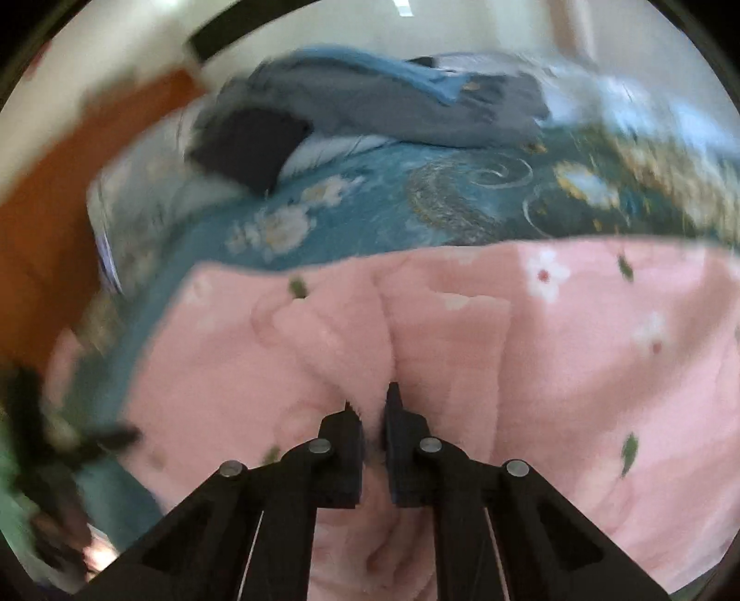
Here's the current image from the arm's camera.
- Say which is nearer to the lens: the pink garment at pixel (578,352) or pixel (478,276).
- The pink garment at pixel (578,352).
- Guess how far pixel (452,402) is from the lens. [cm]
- About 11.3 cm.
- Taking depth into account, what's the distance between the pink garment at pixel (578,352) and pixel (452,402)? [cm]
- About 7.0 cm.
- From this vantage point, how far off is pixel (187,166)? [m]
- About 0.455 m.
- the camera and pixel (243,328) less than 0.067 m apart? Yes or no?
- No.
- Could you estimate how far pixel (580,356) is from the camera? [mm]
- About 108 mm.
